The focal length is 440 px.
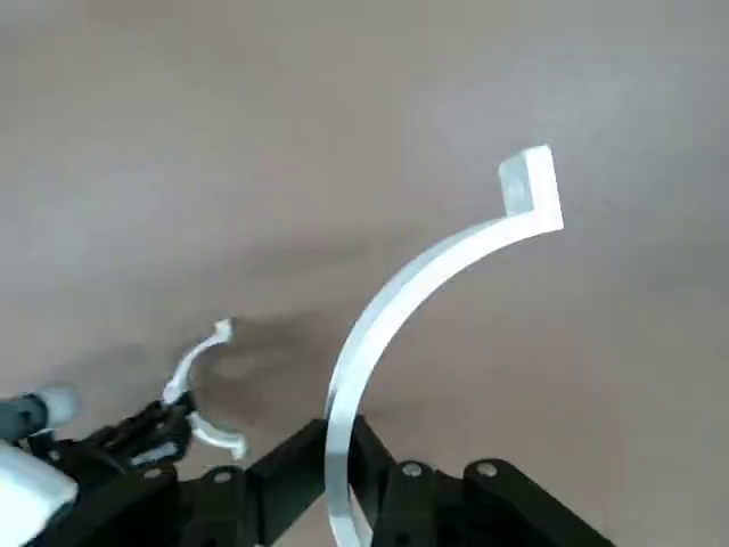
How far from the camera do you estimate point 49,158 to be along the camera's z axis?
459mm

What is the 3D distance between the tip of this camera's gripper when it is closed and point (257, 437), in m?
0.377

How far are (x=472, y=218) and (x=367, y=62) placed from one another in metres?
0.178

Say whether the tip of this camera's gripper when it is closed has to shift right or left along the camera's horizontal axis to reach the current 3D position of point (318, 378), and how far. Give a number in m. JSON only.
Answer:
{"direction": "left", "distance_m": 0.043}

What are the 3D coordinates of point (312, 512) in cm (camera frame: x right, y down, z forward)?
(-6.0, 26.6, 49.3)

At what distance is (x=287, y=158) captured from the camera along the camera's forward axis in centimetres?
43.6

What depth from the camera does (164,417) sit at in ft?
1.379

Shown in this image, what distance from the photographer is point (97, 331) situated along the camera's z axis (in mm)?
488

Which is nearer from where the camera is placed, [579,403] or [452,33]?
[452,33]

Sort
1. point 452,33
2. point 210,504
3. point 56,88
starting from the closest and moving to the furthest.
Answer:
point 210,504, point 452,33, point 56,88

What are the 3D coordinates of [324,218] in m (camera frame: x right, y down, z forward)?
(-0.042, -0.057, 0.443)

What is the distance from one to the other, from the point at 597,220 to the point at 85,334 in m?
0.553

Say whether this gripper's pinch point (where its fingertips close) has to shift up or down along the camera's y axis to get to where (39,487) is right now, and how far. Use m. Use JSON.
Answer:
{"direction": "down", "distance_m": 0.084}

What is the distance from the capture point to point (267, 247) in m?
0.454

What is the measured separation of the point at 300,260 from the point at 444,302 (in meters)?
0.154

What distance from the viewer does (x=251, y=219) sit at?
0.450 meters

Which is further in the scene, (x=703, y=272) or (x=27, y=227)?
(x=27, y=227)

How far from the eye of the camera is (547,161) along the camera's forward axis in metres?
0.130

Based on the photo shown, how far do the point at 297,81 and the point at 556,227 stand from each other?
36.0cm

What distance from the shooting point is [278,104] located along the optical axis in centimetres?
42.7

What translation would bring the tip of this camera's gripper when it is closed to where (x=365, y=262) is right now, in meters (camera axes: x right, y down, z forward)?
(0.008, -0.068, 0.292)

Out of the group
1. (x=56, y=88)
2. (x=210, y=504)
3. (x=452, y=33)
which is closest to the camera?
(x=210, y=504)

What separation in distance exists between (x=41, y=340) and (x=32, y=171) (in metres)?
0.187

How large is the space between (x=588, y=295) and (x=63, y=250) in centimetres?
55.2

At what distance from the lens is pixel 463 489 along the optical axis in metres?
0.100

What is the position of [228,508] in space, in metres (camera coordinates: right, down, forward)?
(-0.029, 0.048, 0.091)

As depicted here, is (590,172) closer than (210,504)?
No
